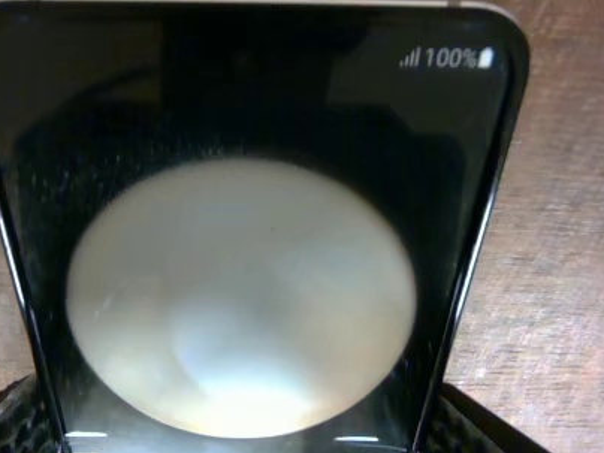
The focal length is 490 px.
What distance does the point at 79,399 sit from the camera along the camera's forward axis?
8.5 centimetres

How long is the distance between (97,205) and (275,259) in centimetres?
2.8

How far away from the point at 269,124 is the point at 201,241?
20 millimetres

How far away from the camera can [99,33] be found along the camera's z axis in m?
0.06

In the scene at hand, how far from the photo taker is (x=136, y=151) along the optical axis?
68mm

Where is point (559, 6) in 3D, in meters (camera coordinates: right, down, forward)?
(0.039, -0.034, 0.080)

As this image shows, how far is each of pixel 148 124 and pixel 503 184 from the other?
0.06 m

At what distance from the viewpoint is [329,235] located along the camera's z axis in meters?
0.07

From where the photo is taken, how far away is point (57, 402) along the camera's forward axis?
0.09 metres

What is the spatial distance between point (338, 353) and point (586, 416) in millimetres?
70

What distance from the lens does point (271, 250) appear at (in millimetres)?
75

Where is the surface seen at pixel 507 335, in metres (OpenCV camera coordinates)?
(0.042, 0.023, 0.105)

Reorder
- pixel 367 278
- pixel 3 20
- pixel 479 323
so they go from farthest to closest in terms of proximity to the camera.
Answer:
pixel 479 323 → pixel 367 278 → pixel 3 20

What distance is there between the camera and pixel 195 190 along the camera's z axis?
0.230 ft

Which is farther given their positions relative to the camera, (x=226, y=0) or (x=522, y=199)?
(x=522, y=199)

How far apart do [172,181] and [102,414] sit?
0.161 ft

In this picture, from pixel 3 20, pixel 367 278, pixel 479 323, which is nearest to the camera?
pixel 3 20

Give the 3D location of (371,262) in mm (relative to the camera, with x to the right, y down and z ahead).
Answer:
(11, 6, 78)

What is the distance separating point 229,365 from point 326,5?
0.189 feet

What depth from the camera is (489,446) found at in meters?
0.08

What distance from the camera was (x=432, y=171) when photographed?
7.4 centimetres

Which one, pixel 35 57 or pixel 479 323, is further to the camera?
pixel 479 323

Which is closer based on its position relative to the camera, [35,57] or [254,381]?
[35,57]
